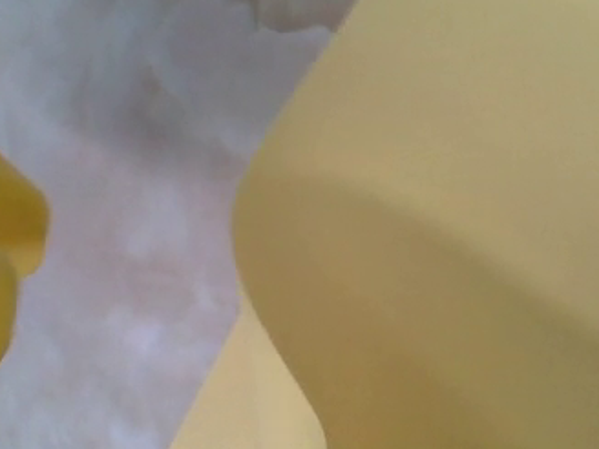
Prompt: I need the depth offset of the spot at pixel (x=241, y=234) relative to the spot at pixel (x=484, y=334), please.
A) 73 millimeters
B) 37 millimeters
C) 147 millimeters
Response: B

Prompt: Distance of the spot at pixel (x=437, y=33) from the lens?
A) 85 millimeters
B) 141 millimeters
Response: B

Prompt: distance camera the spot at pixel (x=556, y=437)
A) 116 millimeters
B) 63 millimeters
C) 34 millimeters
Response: A

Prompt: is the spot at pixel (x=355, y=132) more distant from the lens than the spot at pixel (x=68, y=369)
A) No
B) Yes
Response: A

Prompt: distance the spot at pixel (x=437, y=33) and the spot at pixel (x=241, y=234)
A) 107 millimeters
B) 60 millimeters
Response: B

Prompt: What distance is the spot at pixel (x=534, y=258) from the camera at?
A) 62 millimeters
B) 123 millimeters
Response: B

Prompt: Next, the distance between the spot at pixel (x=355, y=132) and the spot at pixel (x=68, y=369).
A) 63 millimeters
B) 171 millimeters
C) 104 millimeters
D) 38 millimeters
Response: C

